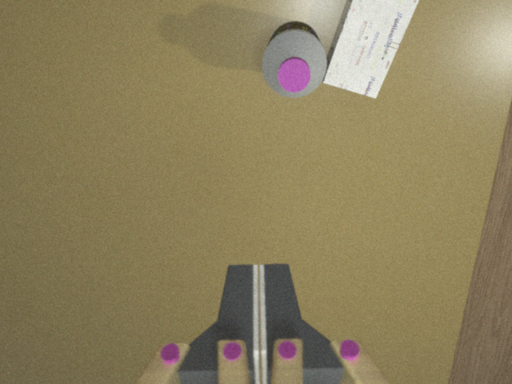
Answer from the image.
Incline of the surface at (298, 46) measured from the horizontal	57 degrees
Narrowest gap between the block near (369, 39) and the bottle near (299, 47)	1.0 centimeters
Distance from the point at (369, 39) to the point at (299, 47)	11.7 centimeters
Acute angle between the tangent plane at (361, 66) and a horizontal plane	0 degrees
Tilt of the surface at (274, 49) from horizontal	58 degrees
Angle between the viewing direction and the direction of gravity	30 degrees
